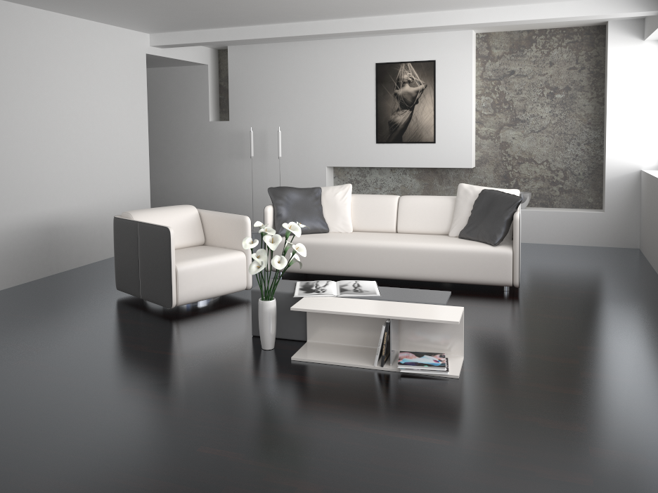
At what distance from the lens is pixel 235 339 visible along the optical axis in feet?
13.5

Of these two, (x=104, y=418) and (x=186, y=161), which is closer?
(x=104, y=418)

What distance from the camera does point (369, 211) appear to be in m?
5.96

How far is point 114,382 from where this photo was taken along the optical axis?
11.3ft

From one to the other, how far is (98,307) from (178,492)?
2.75 metres

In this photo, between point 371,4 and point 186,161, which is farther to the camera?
point 186,161

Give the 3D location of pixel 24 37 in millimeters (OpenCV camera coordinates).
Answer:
(-2734, -1865, 5334)

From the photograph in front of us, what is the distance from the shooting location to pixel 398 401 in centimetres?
320

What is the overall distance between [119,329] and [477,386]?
2.43 m

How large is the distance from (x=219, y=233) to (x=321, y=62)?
3.44 m

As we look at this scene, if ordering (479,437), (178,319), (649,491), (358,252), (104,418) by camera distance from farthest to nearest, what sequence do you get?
(358,252) > (178,319) > (104,418) > (479,437) > (649,491)

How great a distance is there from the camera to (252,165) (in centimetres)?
832

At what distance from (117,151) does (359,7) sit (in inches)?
120

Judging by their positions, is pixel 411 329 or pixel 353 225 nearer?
pixel 411 329

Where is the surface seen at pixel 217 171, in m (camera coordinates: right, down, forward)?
(-1.55, -1.05, 8.51)

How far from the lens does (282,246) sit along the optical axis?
222 inches

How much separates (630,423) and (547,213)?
4.51 meters

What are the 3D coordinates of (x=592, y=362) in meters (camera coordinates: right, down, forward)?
(1.52, 0.66, 3.69)

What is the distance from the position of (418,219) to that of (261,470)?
3594 millimetres

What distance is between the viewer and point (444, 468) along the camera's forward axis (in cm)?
260

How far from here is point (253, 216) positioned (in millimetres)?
8218

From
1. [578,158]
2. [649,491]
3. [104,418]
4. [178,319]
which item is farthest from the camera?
[578,158]

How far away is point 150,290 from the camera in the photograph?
4.78 m
